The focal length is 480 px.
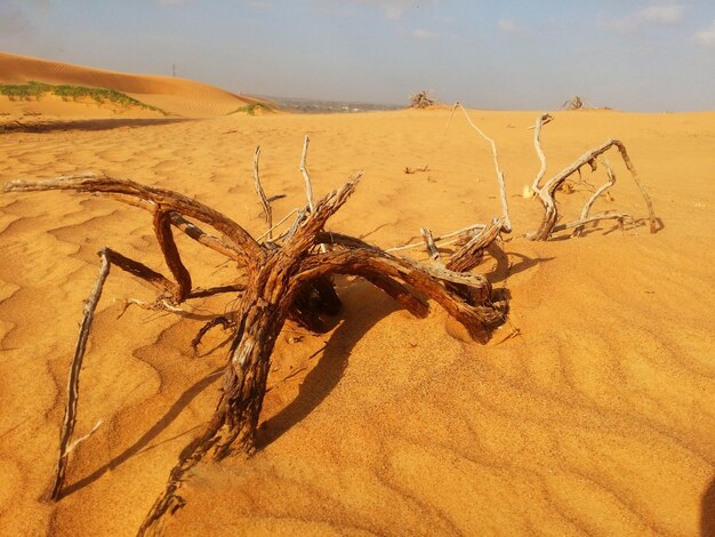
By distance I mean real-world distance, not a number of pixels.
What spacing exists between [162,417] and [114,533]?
0.39 m

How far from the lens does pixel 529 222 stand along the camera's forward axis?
3.44 m

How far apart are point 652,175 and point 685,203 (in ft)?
4.72

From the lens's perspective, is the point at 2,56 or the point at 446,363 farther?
the point at 2,56

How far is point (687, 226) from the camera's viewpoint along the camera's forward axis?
312cm

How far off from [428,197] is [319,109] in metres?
46.7

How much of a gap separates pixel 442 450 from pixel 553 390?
47cm

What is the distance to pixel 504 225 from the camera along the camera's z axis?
1828mm

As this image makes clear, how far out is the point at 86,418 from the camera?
4.85ft

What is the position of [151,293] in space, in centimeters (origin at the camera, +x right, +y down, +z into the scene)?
(-99, 12, 233)

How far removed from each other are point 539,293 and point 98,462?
1644 mm

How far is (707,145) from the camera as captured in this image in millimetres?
7523

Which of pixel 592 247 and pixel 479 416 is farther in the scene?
pixel 592 247

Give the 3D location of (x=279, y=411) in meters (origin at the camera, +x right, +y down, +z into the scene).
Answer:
(-0.23, 0.43, 1.45)

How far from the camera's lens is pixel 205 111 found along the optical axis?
24.5 meters

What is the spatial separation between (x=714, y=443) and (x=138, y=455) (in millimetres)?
1584

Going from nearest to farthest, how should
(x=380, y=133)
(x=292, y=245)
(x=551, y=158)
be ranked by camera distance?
(x=292, y=245), (x=551, y=158), (x=380, y=133)

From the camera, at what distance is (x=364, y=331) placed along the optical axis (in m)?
1.80

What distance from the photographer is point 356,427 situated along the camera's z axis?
138 cm

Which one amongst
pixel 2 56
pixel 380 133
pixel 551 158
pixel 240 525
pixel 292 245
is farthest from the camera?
pixel 2 56

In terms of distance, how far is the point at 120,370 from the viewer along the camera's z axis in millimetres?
1710

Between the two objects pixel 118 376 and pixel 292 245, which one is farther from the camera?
pixel 118 376

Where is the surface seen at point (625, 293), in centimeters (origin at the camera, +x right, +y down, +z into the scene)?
(113, 10, 205)
